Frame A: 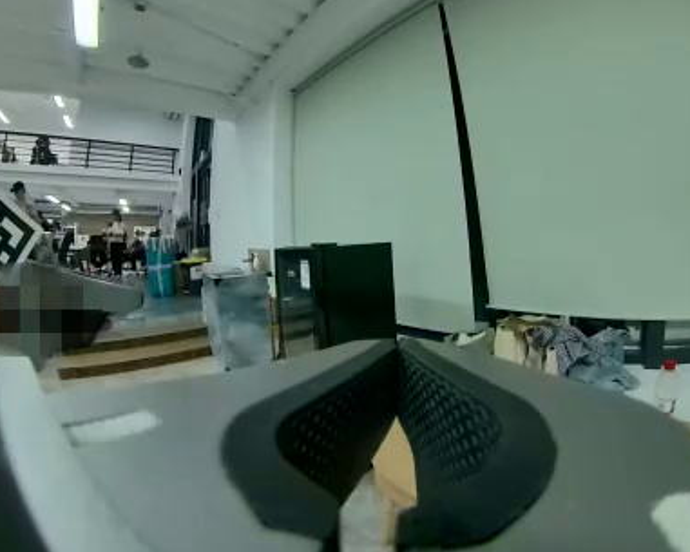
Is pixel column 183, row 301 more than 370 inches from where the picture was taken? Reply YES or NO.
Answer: NO
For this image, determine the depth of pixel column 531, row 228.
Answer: 42.2 inches
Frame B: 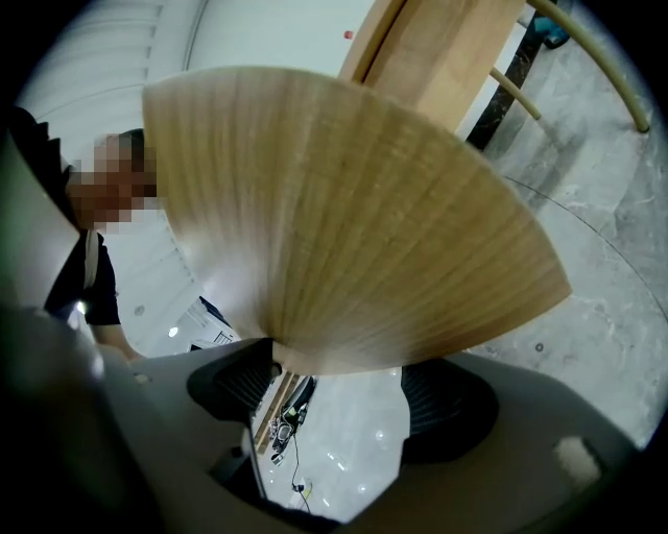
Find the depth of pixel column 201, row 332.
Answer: 241.1 inches
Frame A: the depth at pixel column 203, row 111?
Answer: 113.1 inches
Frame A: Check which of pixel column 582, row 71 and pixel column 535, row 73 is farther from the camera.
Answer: pixel column 535, row 73
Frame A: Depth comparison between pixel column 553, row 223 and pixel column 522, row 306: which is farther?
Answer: pixel column 522, row 306
